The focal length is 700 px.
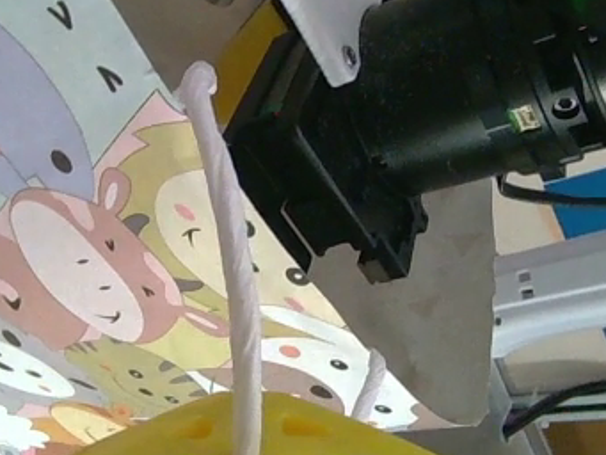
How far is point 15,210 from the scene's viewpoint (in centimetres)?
17.1

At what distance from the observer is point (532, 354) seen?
33.52 inches

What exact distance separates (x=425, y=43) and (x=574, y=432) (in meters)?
0.84

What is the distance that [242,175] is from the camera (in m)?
0.17

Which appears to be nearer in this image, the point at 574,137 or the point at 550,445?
the point at 574,137

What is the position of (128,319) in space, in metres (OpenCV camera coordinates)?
(-0.047, 0.025, 0.189)

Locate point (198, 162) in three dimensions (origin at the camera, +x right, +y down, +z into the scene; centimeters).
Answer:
(-2.2, -1.3, 14.2)

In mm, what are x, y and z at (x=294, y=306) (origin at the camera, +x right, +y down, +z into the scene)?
(-2, 19, 173)

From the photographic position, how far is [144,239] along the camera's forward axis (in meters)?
0.16

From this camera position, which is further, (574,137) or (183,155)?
(574,137)

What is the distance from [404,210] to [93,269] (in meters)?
0.09

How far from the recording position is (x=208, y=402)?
88mm

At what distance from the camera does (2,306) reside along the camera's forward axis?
206 mm

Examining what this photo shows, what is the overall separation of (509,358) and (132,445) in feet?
2.77

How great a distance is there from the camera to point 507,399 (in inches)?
34.07

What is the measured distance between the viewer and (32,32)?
0.13 meters

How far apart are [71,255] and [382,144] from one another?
8.6 centimetres

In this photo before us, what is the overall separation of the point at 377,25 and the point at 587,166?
2.041 ft

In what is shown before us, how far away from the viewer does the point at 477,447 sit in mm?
781

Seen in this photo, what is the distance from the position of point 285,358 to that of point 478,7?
0.332ft

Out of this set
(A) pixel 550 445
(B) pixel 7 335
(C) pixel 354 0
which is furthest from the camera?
(A) pixel 550 445

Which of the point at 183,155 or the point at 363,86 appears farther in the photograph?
the point at 363,86

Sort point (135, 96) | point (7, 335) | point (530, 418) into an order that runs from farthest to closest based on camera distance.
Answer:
point (530, 418) > point (7, 335) > point (135, 96)
